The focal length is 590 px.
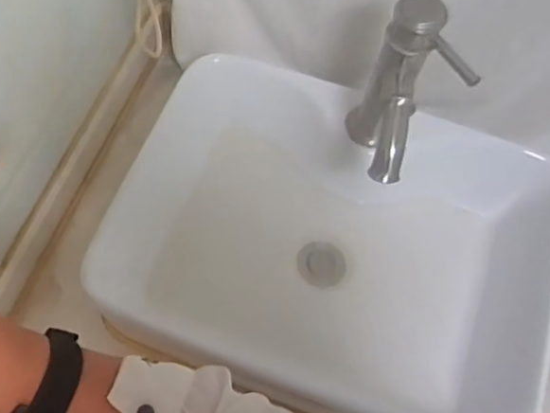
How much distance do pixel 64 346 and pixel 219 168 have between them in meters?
0.410

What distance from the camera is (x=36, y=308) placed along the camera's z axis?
696 mm

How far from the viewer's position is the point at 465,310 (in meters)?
0.723

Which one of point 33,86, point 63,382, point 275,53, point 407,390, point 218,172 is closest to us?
point 63,382

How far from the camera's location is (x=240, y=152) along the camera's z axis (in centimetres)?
75.3

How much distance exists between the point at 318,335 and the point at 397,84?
0.304 metres

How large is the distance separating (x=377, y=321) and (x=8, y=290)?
0.443 m

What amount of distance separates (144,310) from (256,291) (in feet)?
0.491

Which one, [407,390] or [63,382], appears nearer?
[63,382]

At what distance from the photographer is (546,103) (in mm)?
802

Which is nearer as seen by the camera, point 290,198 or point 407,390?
point 407,390

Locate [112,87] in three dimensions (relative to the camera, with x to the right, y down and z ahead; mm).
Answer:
(-227, -163, 800)

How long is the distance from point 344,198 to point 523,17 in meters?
0.280

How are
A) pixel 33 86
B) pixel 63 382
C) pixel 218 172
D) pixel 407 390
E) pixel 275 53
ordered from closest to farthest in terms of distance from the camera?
pixel 63 382 < pixel 33 86 < pixel 407 390 < pixel 218 172 < pixel 275 53

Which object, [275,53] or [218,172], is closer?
[218,172]

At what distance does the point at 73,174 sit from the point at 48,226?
7.8 centimetres

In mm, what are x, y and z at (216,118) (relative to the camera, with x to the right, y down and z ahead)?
(-78, -109, 746)

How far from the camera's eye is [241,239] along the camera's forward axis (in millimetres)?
751

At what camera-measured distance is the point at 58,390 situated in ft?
1.197

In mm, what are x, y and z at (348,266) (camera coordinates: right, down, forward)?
(86, 76, 750)

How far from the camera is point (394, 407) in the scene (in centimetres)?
67.4

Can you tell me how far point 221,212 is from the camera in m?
0.752

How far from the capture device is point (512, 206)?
0.727 meters
